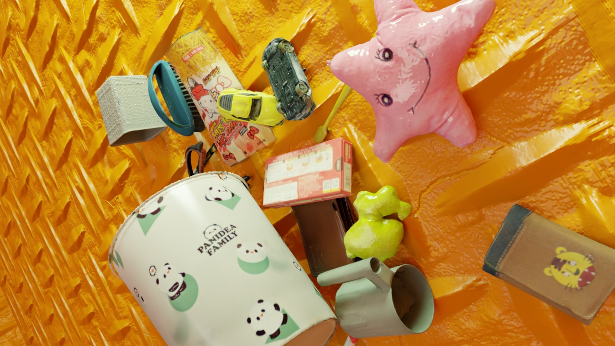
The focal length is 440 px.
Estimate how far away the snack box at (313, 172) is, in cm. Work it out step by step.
Edge pixels: (264, 181), (352, 166)
Physical size across the line of sight ≈ 12.6 cm
Size in pixels = √((352 − 264)² + (181 − 166)²) = 89 px
Distance from the camera = focal length × physical size ÷ size in pixels = 440 × 12.6 ÷ 89 = 62.3 cm
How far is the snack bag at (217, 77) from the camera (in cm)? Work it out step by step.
Edge pixels: (182, 35), (253, 153)
Physical size across the line of sight ≈ 22.2 cm
Size in pixels = √((253 − 182)² + (153 − 35)²) = 138 px
Distance from the camera = focal length × physical size ÷ size in pixels = 440 × 22.2 ÷ 138 = 70.8 cm
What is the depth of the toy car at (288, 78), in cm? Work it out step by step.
Edge pixels: (273, 39), (301, 119)
Physical size across the line of sight ≈ 12.0 cm
Size in pixels = √((301 − 273)² + (119 − 39)²) = 85 px
Distance from the camera = focal length × physical size ÷ size in pixels = 440 × 12.0 ÷ 85 = 62.1 cm
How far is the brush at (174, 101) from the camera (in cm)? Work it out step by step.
Edge pixels: (152, 66), (192, 134)
Physical size across the line of sight ≈ 13.8 cm
Size in pixels = √((192 − 152)² + (134 − 66)²) = 79 px
Distance from the camera = focal length × physical size ÷ size in pixels = 440 × 13.8 ÷ 79 = 76.9 cm
